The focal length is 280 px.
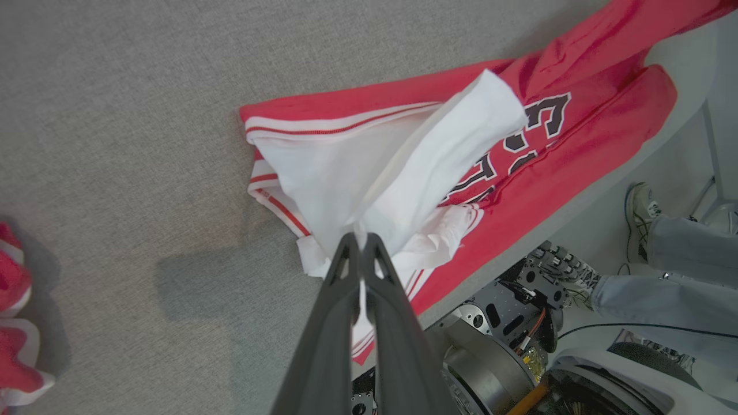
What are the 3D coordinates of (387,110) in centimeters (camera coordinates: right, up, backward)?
(1.2, 7.3, -18.7)

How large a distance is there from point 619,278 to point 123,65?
43.07 inches

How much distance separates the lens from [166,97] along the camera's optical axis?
6.44 inches

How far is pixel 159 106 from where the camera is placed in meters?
0.163

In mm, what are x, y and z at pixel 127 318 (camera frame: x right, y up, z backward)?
(-148, -60, -167)

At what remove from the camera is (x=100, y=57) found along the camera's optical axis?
0.149 metres

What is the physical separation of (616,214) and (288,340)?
3.798ft

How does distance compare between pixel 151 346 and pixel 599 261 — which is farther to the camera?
pixel 599 261

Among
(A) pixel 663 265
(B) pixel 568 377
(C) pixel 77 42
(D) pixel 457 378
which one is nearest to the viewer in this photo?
(C) pixel 77 42

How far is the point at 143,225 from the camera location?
0.165 m

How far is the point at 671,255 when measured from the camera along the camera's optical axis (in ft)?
2.776

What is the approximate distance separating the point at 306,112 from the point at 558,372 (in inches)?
16.96

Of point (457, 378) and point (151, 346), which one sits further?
point (457, 378)

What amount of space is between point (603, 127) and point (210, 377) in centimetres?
40.2

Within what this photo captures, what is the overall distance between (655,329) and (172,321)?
1.035 m

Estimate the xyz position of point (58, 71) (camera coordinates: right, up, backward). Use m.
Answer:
(-0.169, 0.082, -0.142)

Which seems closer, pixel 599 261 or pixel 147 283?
pixel 147 283

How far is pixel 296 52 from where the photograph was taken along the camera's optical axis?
0.628 ft

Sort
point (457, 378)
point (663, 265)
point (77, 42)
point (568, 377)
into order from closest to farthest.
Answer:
point (77, 42) < point (568, 377) < point (457, 378) < point (663, 265)

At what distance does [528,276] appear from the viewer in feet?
1.955

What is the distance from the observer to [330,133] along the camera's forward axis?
0.559 feet

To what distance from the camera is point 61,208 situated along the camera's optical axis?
148 millimetres

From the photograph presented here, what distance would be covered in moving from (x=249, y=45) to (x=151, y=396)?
0.787 feet
